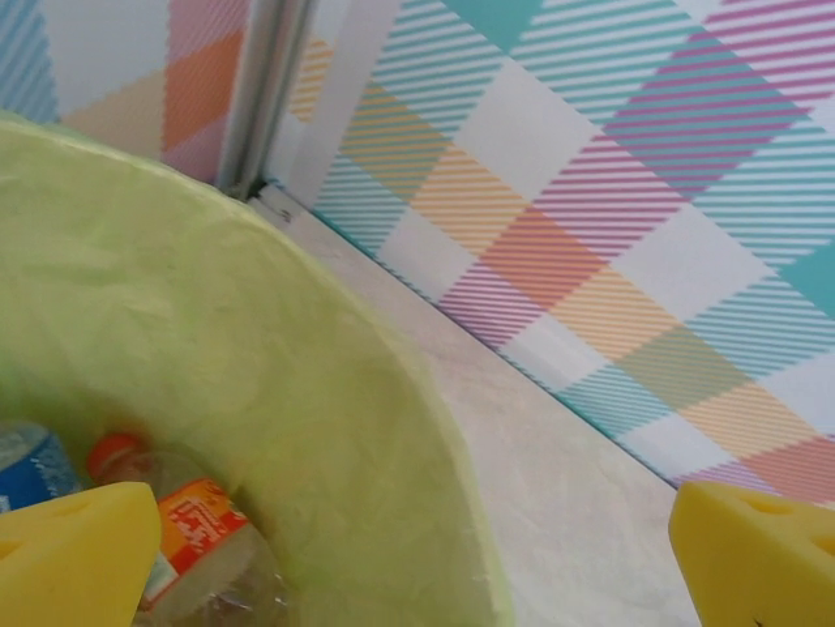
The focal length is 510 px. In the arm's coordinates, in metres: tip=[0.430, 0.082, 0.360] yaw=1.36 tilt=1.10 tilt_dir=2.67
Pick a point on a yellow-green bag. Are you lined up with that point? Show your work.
Yellow-green bag: pixel (161, 314)
Where the gripper would land if lowered straight down: (223, 597)
Error right in the picture ≈ -0.056 m
Error up in the picture ≈ 0.091 m
Picture right, in the arm's axes = (cos(yaw), sin(yaw)) = (cos(1.36), sin(1.36)) = (0.209, 0.978)
Picture up, in the arm's axes = (-sin(yaw), cos(yaw)) = (-0.978, 0.209)
Move = error right × picture right + error up × picture up = -0.056 × (0.209, 0.978) + 0.091 × (-0.978, 0.209) = (-0.101, -0.036) m
Target = tip + move = (0.430, 0.082) + (-0.101, -0.036) = (0.329, 0.046) m
Distance to move = √((-0.101)² + (-0.036)²) = 0.107 m
Lined up (within 0.02 m)? 0.107 ≥ 0.02, so no
